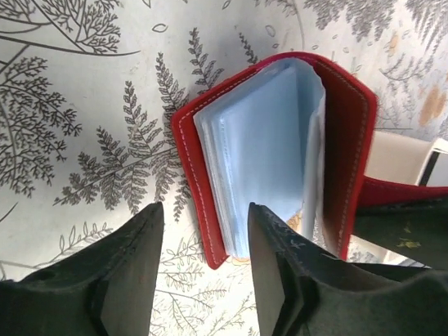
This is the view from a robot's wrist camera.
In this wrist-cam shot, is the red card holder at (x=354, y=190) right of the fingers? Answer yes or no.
Yes
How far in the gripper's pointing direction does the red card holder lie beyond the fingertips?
7 mm
